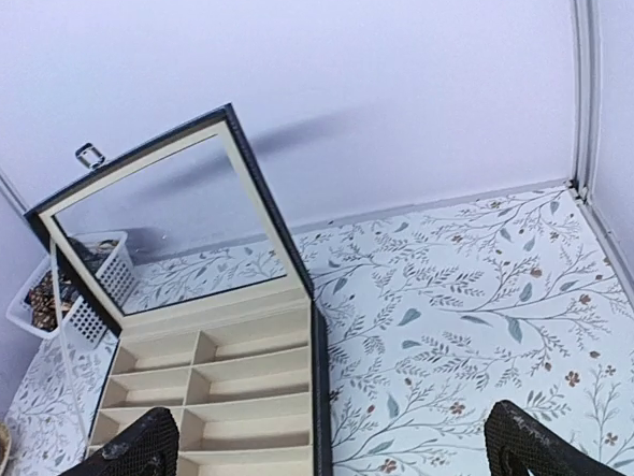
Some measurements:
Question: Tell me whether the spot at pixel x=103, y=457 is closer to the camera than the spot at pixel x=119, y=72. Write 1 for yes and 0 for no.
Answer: 1

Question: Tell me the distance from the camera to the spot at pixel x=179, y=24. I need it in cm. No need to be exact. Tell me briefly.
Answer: Roughly 43 centimeters from the viewpoint.

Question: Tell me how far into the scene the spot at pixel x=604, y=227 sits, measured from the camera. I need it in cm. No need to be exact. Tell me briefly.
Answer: Roughly 42 centimeters from the viewpoint.

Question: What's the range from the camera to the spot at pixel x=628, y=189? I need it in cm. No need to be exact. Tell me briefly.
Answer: About 38 centimeters from the camera.

